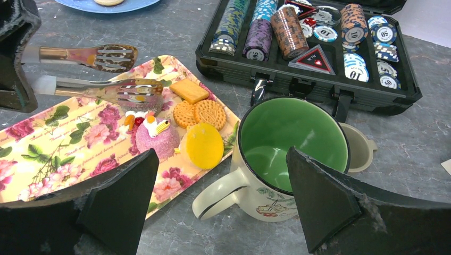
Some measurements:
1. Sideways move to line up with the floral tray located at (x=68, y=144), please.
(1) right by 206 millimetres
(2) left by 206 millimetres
(2)
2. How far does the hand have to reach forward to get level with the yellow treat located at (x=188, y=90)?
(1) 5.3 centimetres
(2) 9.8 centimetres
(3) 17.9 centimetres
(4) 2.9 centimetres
(3)
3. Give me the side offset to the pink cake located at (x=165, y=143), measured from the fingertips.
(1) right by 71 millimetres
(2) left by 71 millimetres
(2)
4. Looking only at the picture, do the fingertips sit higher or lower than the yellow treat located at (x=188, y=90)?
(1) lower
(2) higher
(1)
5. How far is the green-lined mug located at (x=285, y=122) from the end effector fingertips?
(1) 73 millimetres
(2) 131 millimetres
(2)
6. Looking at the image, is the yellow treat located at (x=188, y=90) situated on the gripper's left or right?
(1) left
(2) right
(1)
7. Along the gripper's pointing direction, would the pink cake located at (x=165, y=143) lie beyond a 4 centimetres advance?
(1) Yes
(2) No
(1)
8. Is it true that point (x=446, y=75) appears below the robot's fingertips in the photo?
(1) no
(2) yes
(1)
